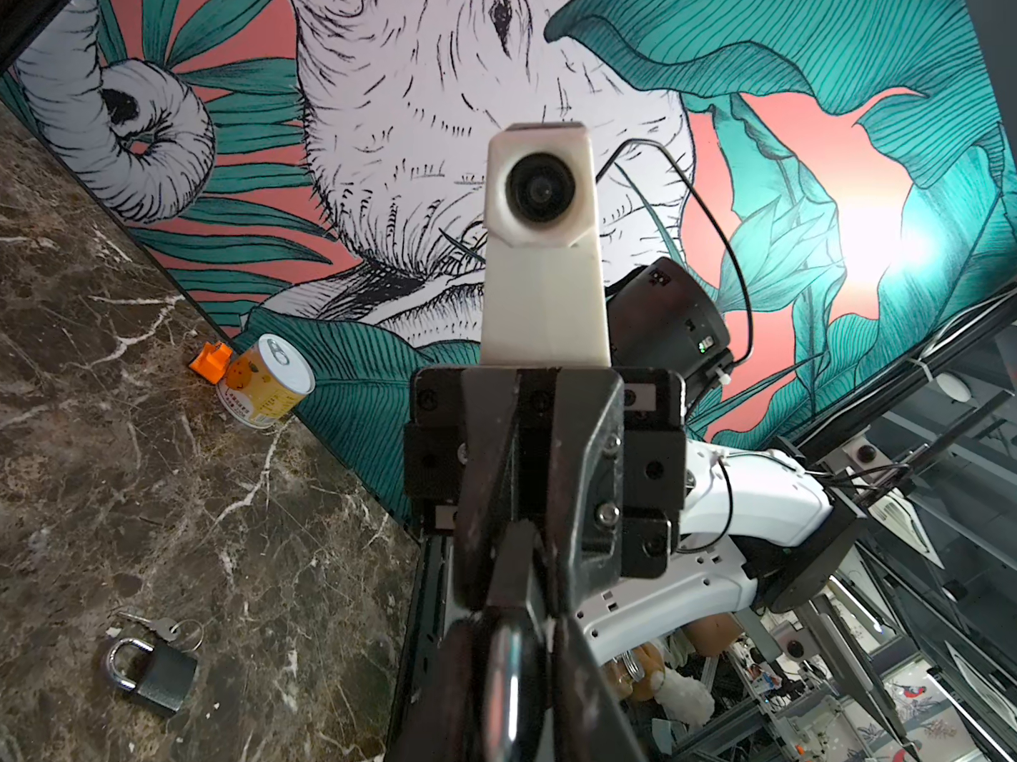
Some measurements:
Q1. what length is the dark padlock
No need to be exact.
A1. around 5 centimeters

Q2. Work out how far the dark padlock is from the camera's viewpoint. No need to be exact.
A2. That's 29 centimeters.

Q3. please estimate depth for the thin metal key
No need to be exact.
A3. Maybe 32 centimeters.

